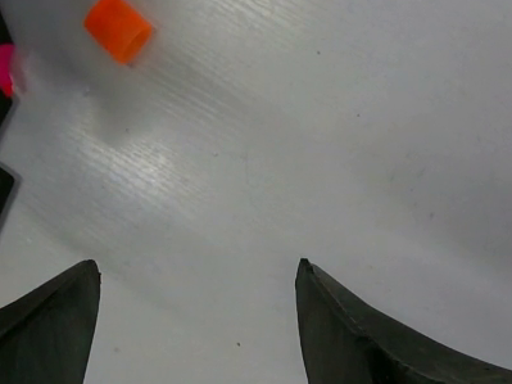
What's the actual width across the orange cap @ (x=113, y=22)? About 3.3 cm
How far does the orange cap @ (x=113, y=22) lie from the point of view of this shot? About 27.6 cm
